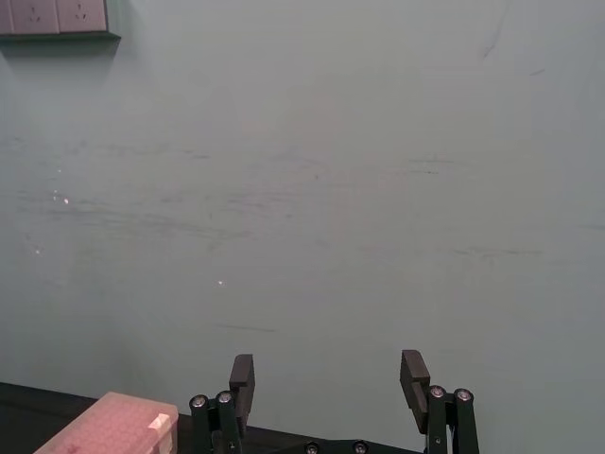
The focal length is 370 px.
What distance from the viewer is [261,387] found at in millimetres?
750

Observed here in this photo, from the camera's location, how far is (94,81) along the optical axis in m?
0.671

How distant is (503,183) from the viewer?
580 mm

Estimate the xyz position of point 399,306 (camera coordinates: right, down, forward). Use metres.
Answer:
(0.164, 0.130, 0.655)

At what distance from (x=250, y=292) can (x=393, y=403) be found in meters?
0.342

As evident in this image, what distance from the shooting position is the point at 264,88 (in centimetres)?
61.7

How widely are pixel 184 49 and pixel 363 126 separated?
0.330 meters

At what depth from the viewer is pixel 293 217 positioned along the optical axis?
656mm

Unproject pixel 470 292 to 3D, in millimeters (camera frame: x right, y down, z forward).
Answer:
(277, 101, 625)

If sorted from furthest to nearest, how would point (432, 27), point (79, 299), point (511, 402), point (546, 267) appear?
1. point (79, 299)
2. point (511, 402)
3. point (546, 267)
4. point (432, 27)

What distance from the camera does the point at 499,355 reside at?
0.639 meters

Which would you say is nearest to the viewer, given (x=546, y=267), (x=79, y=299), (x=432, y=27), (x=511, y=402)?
(x=432, y=27)

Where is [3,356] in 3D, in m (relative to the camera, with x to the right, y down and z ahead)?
(-0.714, 0.290, 0.869)

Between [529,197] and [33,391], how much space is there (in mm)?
751

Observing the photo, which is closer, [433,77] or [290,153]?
[433,77]

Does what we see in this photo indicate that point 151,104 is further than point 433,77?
Yes

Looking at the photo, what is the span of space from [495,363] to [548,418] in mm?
136

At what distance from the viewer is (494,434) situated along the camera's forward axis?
67.4cm

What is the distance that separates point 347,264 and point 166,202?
1.161 feet

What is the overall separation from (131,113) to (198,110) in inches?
5.20

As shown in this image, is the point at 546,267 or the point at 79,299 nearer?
the point at 546,267

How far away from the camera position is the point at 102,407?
36.7cm

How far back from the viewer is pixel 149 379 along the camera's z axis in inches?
31.60
